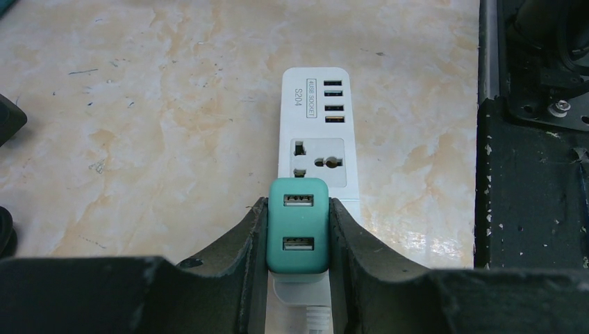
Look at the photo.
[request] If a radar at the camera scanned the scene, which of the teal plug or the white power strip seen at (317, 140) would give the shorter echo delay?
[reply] the teal plug
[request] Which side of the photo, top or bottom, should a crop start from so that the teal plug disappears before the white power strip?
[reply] bottom
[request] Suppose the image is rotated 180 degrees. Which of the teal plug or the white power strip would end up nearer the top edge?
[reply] the teal plug
